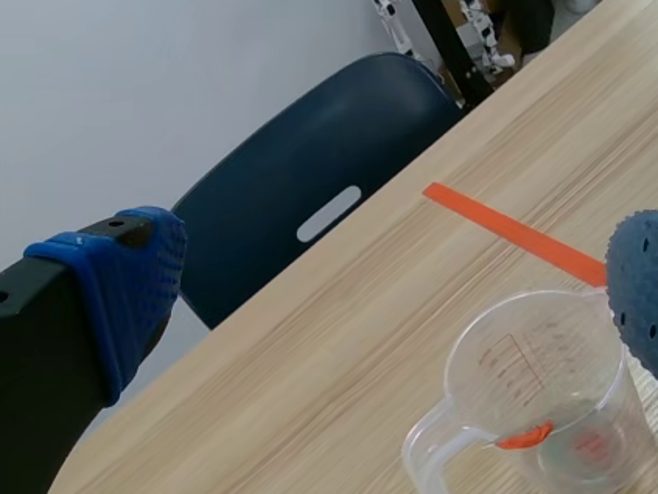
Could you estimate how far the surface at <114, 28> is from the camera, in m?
It's 1.156 meters away.

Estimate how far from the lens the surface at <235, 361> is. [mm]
Depth: 594 millimeters.

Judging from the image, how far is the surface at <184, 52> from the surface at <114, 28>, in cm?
It's about 16.2 centimeters.

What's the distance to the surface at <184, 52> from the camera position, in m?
1.280 meters, roughly.

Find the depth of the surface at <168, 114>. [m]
Roughly 1.226 meters.

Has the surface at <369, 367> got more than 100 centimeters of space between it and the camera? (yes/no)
No.

